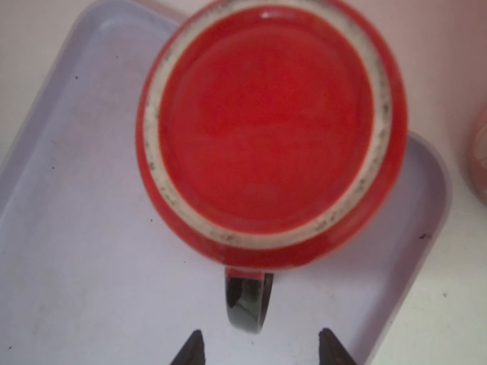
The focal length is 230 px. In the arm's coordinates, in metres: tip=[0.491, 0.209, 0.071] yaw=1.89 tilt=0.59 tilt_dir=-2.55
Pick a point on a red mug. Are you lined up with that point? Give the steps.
Red mug: pixel (271, 130)
Spot straight below the gripper: (269, 303)
Offset right in the image ≈ 0.011 m
Offset up in the image ≈ 0.068 m
Image right, in the arm's axes = (cos(yaw), sin(yaw)) = (cos(1.89), sin(1.89)) = (-0.314, 0.949)
Image up, in the arm's axes = (-sin(yaw), cos(yaw)) = (-0.949, -0.314)
Move = offset right × image right + offset up × image up = 0.011 × (-0.314, 0.949) + 0.068 × (-0.949, -0.314) = (-0.068, -0.011) m
New position = tip + move = (0.491, 0.209) + (-0.068, -0.011) = (0.423, 0.198) m
Length of the move = √((-0.068)² + (-0.011)²) = 0.069 m
Lined up (within 0.02 m)? 0.069 ≥ 0.02, so no
